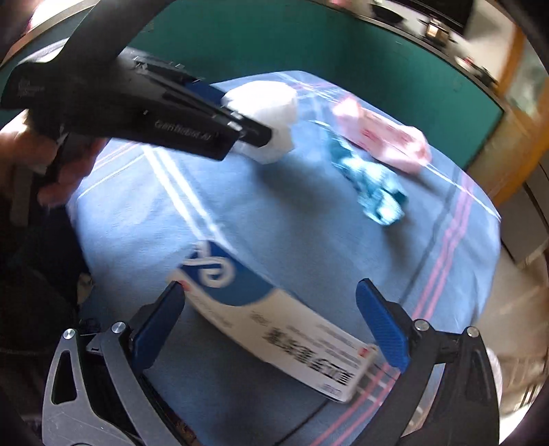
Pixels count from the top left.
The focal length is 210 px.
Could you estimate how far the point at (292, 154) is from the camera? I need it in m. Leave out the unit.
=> 0.225
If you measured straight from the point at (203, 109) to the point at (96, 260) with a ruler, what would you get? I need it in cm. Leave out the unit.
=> 15.3
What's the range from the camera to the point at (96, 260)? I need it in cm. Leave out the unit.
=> 13.2
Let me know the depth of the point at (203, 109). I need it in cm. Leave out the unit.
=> 8.1
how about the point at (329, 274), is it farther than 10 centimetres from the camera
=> Yes
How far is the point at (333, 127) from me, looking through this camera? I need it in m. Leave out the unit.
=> 0.274
